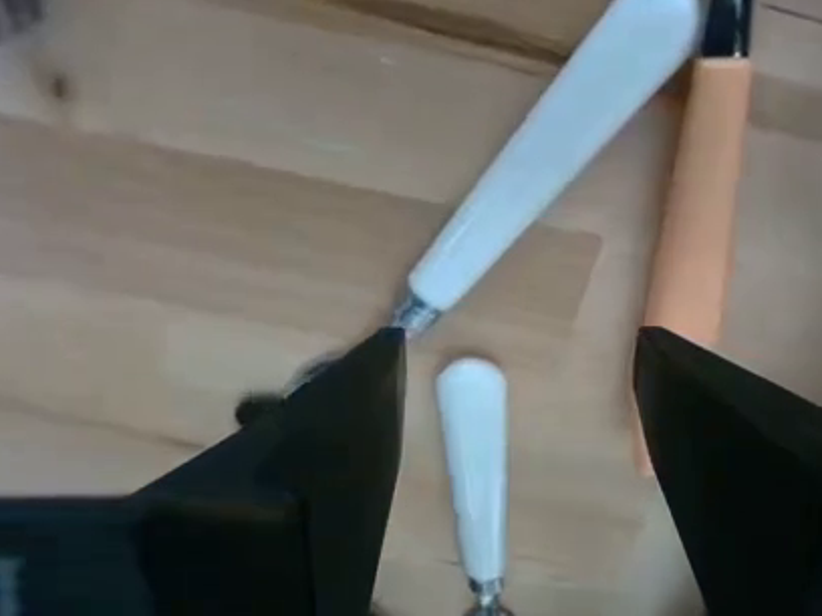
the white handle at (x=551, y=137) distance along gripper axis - 4 centimeters
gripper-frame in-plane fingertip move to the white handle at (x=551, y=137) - 1 centimeter right and 3 centimeters up
